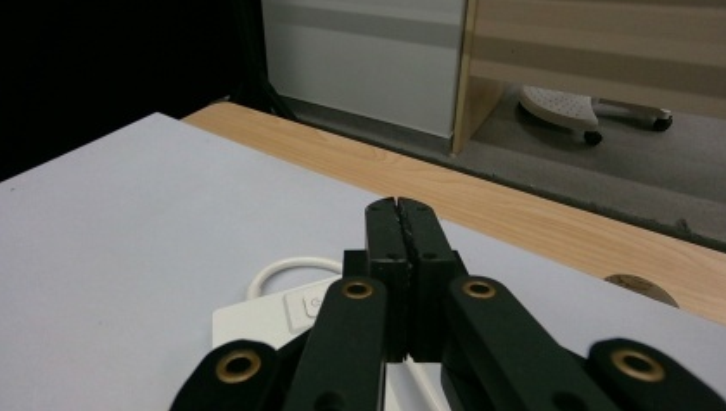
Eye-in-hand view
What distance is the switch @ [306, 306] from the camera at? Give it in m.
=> 0.22 m.
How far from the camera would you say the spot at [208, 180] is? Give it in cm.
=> 37 cm.
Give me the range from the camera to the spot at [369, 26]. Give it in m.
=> 1.37 m.
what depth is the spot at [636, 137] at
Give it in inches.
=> 62 in.
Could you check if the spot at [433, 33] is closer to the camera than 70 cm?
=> No.
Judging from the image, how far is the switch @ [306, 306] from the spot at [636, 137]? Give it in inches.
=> 72 in.
